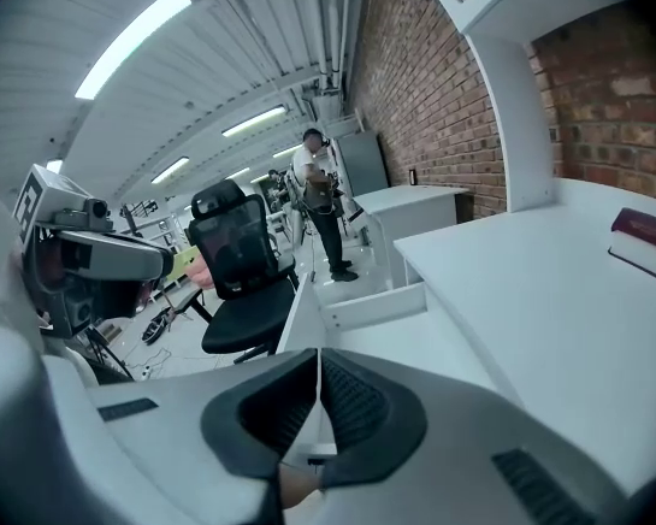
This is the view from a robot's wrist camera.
The spot at pixel (181, 329) vs the spot at pixel (230, 98): is the first one nearer the camera? Return a boolean. true
Work out how far the drawer at (370, 306) is from the spot at pixel (181, 329). Report lengths in metres. 2.40 meters
Please tell me whether the drawer at (370, 306) or the spot at pixel (271, 281) is farther from the camera. the spot at pixel (271, 281)
Determine whether the spot at pixel (200, 137) is positioned at a distance of less than 1.5 meters from the camera. Return a boolean. false
Judge whether the spot at pixel (224, 124) lies more than 6 meters away from the camera. Return a boolean. false
Calculate the distance from the spot at pixel (230, 98) to the spot at pixel (407, 155). Report lengths in metres. 2.91 meters
Depth of the spot at pixel (183, 266) from the viewer? Report lengths in metres. 3.04 meters
